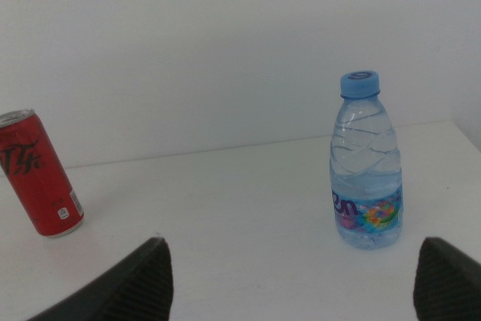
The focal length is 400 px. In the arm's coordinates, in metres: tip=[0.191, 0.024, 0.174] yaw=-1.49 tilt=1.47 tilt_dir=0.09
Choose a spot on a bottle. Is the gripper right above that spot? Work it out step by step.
Bottle: at (364, 152)
Where the gripper would land: below the image
Gap right in the image ≈ 0.060 m
Gap up in the image ≈ 0.207 m
Image right, in the arm's axes = (cos(yaw), sin(yaw)) = (cos(-1.49), sin(-1.49)) = (0.081, -0.997)
Image up, in the arm's axes = (-sin(yaw), cos(yaw)) = (0.997, 0.081)
Move = gap right * image right + gap up * image up = 0.060 * (0.081, -0.997) + 0.207 * (0.997, 0.081) = (0.211, -0.043) m
New position = tip + move = (0.191, 0.024) + (0.211, -0.043) = (0.402, -0.019) m
Length of the move = sqrt(0.211^2 + (-0.043)^2) = 0.215 m
Lined up (within 0.02 m)? 0.215 >= 0.02, so no
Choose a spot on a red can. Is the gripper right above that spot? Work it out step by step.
Red can: at (18, 138)
Where the gripper would land: below the image
Gap right in the image ≈ -0.291 m
Gap up in the image ≈ 0.308 m
Image right, in the arm's axes = (cos(yaw), sin(yaw)) = (cos(-1.49), sin(-1.49)) = (0.081, -0.997)
Image up, in the arm's axes = (-sin(yaw), cos(yaw)) = (0.997, 0.081)
Move = gap right * image right + gap up * image up = -0.291 * (0.081, -0.997) + 0.308 * (0.997, 0.081) = (0.284, 0.315) m
New position = tip + move = (0.191, 0.024) + (0.284, 0.315) = (0.475, 0.339) m
Length of the move = sqrt(0.284^2 + 0.315^2) = 0.424 m
Lined up (within 0.02 m)? 0.424 >= 0.02, so no
